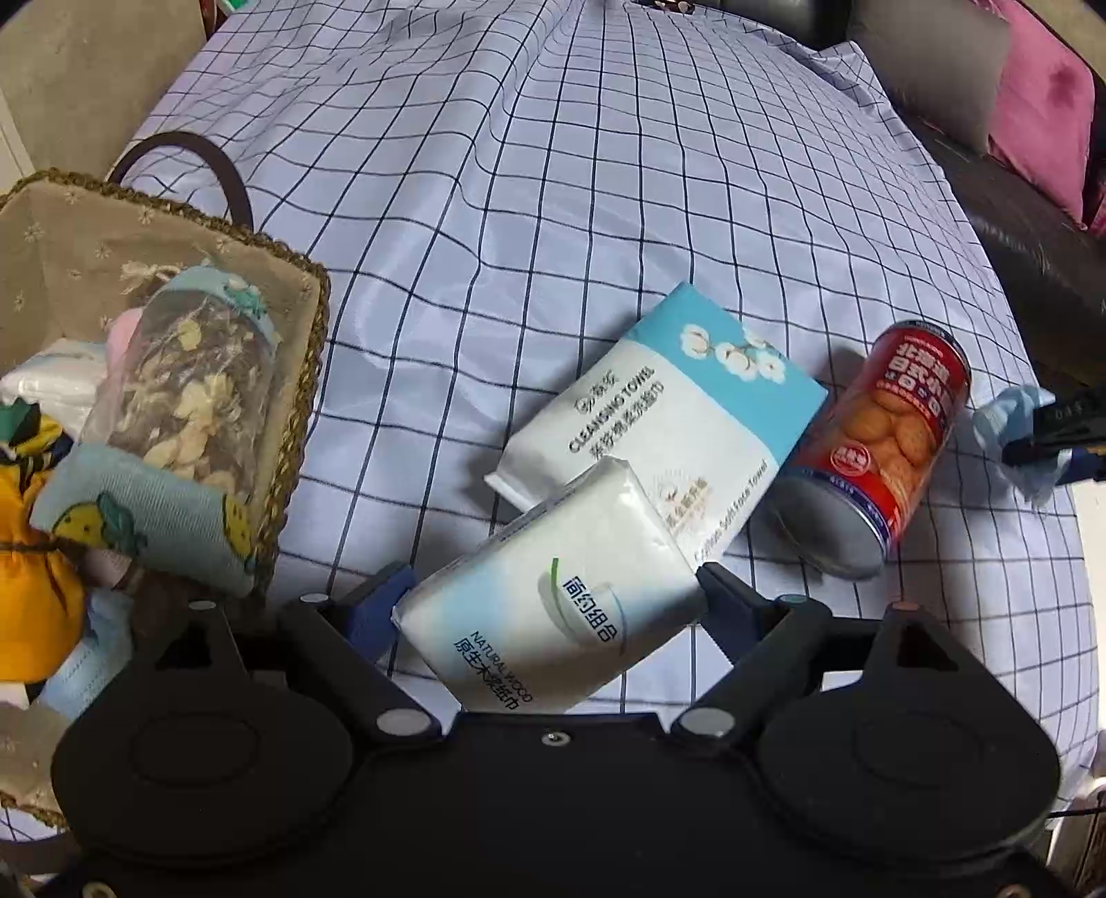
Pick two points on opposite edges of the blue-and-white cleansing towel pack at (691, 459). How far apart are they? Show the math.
Actual size ≈ 9.6 cm
Edge pixels: (579, 378), (755, 505)
Size in pixels = √((755 - 579)² + (505 - 378)²) = 217 px
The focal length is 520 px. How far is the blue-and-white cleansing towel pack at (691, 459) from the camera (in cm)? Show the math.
Depth = focal length × actual size / size in pixels = 520 × 9.6 / 217 = 23.0 cm
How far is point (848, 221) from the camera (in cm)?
36.3
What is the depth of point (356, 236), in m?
0.255
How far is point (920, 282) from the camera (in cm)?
34.0
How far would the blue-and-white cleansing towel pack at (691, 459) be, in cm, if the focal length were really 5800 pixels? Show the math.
Depth = focal length × actual size / size in pixels = 5800 × 9.6 / 217 = 256.6 cm
